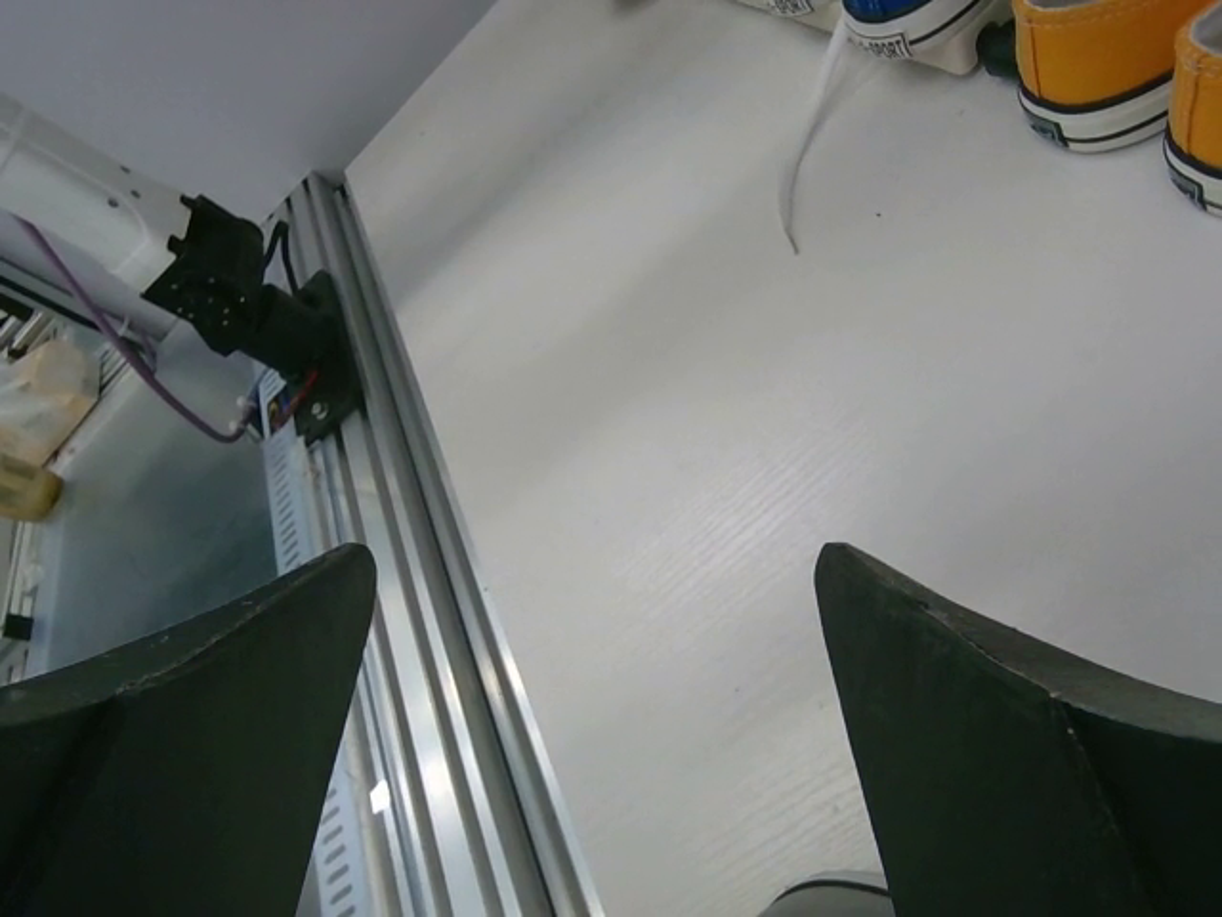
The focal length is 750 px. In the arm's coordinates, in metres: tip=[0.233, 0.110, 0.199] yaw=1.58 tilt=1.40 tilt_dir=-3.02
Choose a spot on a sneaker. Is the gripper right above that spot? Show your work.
Sneaker: pixel (1096, 58)
Spot straight below the gripper: (862, 714)
Offset right in the image ≈ 0.143 m
Offset up in the image ≈ 0.222 m
Image right, in the arm's axes = (cos(yaw), sin(yaw)) = (cos(1.58), sin(1.58)) = (-0.009, 1.000)
Image up, in the arm's axes = (-sin(yaw), cos(yaw)) = (-1.000, -0.009)
Move = offset right × image right + offset up × image up = 0.143 × (-0.009, 1.000) + 0.222 × (-1.000, -0.009) = (-0.223, 0.141) m
Target = tip + move = (0.233, 0.110) + (-0.223, 0.141) = (0.010, 0.251) m
Length of the move = √((-0.223)² + 0.141²) = 0.264 m
Lined up (within 0.02 m)? 0.264 ≥ 0.02, so no
